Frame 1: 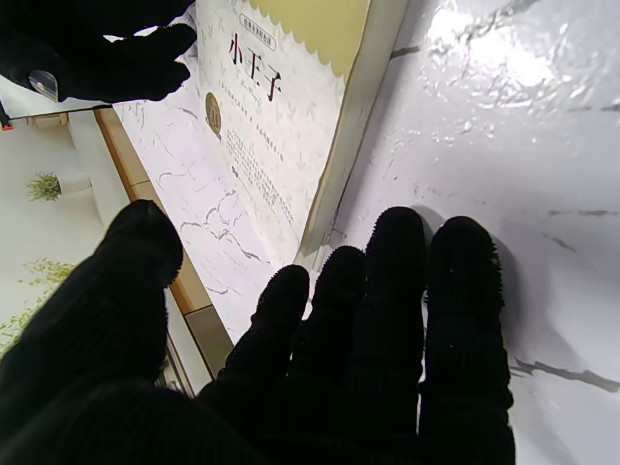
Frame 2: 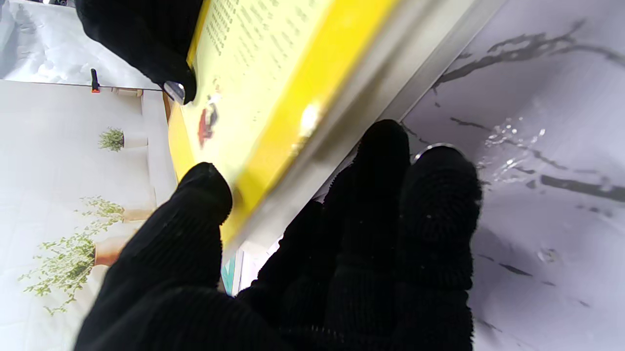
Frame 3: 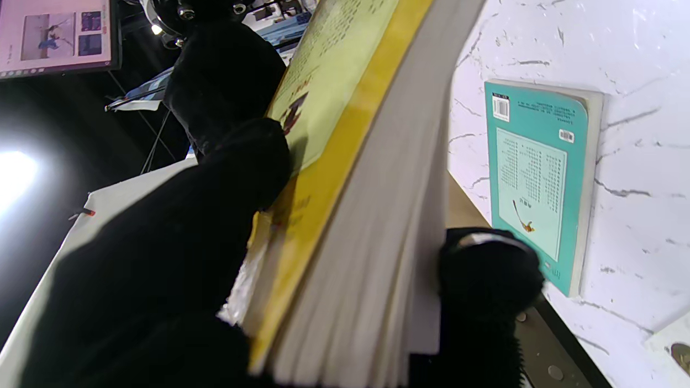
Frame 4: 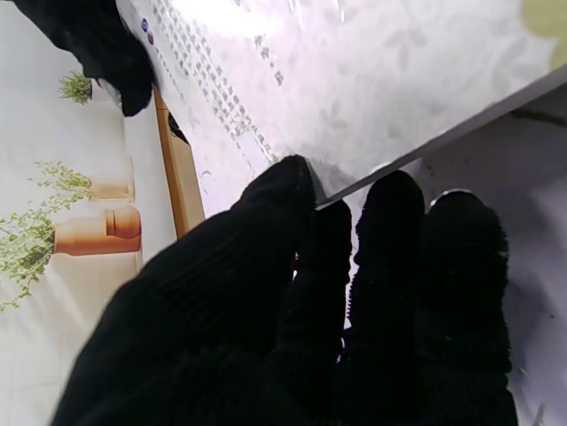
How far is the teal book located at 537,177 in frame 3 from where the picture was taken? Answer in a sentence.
That's 31.7cm.
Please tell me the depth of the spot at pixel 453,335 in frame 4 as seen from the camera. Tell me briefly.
8.0cm or so.
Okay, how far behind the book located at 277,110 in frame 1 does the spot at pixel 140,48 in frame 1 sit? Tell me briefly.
By about 6.7cm.
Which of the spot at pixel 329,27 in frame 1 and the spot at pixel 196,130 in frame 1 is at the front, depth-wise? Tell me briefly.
The spot at pixel 329,27 in frame 1.
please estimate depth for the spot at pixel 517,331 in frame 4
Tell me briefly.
Roughly 9.1cm.
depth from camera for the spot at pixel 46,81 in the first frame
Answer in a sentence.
I'd say 17.9cm.
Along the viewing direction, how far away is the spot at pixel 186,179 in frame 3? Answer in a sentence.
The spot at pixel 186,179 in frame 3 sits about 6.7cm away.
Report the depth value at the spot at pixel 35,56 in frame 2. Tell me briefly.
Maybe 174.4cm.
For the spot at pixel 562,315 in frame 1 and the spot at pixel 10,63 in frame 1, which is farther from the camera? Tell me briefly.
Looks like the spot at pixel 10,63 in frame 1.
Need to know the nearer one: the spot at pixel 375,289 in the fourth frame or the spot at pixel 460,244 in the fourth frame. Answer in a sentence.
The nearer one is the spot at pixel 460,244 in the fourth frame.
